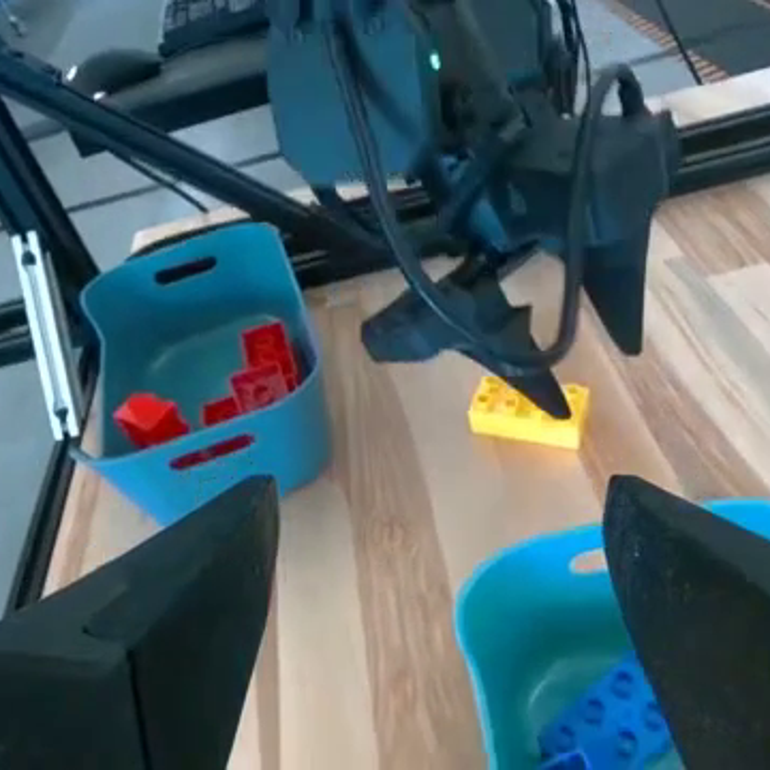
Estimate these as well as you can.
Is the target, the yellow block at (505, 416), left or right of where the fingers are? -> Right.
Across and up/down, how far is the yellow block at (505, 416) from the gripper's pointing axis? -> 2.4 in right, 3.9 in down.
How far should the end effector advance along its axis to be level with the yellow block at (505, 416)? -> 10.8 in.
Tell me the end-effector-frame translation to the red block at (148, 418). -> 5.8 in left, 4.0 in down, 10.9 in forward.
